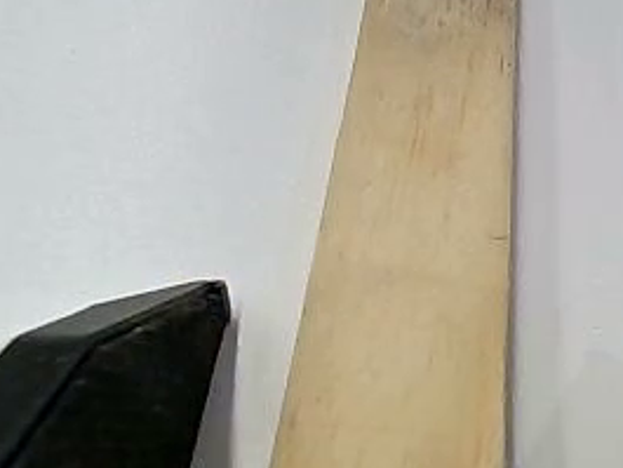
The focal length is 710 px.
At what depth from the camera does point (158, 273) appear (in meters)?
0.113

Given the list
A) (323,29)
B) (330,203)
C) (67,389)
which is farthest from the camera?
(323,29)

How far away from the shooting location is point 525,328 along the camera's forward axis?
0.104 metres

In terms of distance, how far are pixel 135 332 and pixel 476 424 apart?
38 mm

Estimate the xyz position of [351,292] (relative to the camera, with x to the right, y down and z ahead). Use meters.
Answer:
(0.005, 0.007, 0.090)

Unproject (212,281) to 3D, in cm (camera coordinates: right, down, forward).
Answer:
(-1.3, 0.6, 10.0)

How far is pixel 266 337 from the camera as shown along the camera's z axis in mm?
100

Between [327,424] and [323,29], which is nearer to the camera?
[327,424]

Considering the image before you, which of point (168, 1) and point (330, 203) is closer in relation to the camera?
point (330, 203)

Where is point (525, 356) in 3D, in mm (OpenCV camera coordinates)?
(31, 18, 101)

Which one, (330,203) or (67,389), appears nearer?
(67,389)

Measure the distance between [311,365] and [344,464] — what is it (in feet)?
0.040

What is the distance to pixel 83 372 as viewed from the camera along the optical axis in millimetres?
72

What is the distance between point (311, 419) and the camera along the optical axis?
0.265 ft

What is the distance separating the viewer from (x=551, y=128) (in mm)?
122

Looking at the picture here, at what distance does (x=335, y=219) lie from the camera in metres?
0.096

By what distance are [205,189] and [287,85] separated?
0.025 metres

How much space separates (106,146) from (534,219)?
69 millimetres

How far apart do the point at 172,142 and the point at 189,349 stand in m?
0.045

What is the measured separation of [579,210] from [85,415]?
0.079 m

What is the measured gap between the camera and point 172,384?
0.087 m

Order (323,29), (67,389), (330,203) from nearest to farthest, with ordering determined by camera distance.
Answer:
(67,389), (330,203), (323,29)

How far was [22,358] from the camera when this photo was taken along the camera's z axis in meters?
0.075
